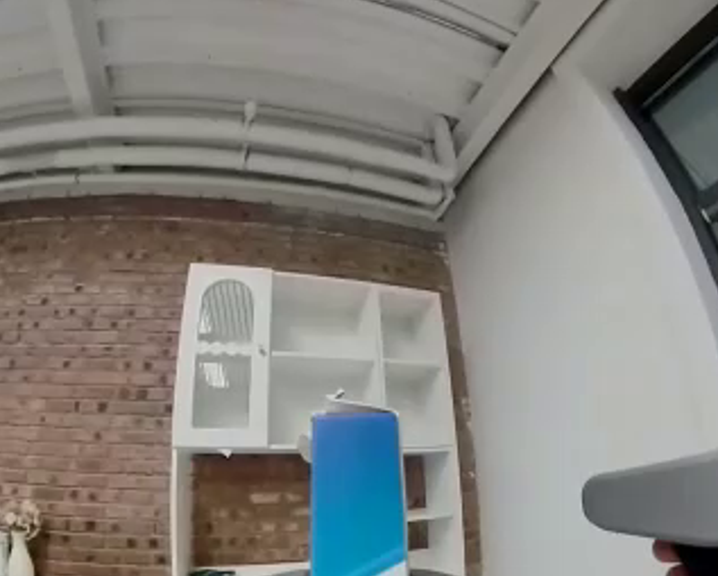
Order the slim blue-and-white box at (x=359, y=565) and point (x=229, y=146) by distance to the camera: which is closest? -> The nearer one is the slim blue-and-white box at (x=359, y=565).
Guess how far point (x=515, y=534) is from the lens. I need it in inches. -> Close to 45.9 inches.
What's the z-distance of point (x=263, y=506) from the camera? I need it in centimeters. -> Depth: 114.9 centimeters.
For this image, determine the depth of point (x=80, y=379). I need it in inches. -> It's about 47.2 inches away.
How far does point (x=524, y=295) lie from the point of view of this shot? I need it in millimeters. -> Looks like 1499 millimeters.
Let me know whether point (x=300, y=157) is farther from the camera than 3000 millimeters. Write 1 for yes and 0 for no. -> 0
